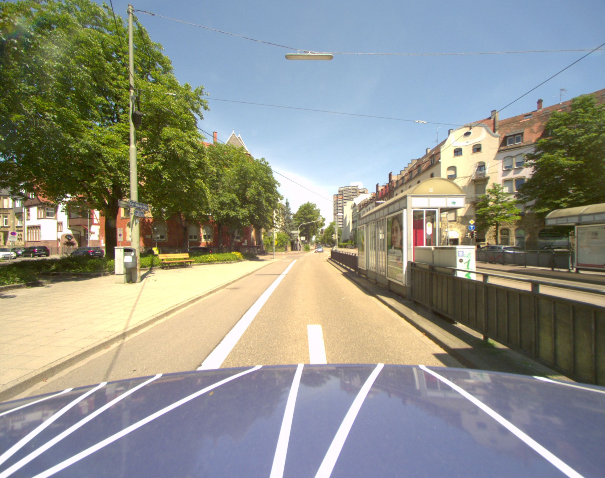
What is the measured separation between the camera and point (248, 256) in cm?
2390

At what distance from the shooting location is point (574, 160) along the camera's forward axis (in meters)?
18.8

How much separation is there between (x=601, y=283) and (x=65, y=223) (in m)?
61.8

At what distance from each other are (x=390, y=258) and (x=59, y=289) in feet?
35.0

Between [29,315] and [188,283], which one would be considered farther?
[188,283]

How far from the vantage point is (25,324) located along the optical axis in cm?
454

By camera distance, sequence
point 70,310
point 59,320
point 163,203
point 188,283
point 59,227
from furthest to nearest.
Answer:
point 59,227
point 163,203
point 188,283
point 70,310
point 59,320

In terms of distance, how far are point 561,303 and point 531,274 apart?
12134 mm

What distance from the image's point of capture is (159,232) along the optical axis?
32.0 metres

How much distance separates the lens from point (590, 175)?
21039mm

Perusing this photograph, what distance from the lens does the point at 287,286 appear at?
955cm

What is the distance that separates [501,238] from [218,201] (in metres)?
39.4

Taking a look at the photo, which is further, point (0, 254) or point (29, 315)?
point (0, 254)

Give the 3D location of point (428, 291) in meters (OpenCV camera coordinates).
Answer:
(2.49, 1.04, 4.68)

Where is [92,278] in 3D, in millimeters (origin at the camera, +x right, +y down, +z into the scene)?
(-8622, 1606, 9582)

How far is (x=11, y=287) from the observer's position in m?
6.96

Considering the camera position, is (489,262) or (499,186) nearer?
(489,262)

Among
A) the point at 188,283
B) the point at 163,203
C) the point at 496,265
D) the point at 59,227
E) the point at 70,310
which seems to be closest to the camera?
the point at 70,310

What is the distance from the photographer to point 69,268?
11.0 metres

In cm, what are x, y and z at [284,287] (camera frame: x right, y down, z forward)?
(-72, 191, 910)

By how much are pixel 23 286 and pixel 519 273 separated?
19.7m

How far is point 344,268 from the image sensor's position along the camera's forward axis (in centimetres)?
1529

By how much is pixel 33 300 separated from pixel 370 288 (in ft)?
32.3
